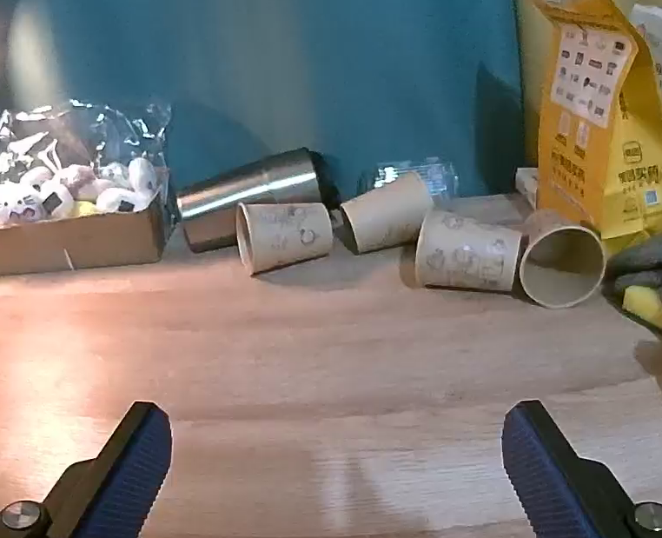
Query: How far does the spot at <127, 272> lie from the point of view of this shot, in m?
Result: 0.552
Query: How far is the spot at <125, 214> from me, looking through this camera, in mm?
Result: 536
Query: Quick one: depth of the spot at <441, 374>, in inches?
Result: 14.8
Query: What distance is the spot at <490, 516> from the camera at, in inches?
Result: 10.4
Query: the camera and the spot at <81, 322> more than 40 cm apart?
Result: Yes
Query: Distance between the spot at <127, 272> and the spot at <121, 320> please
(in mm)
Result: 94
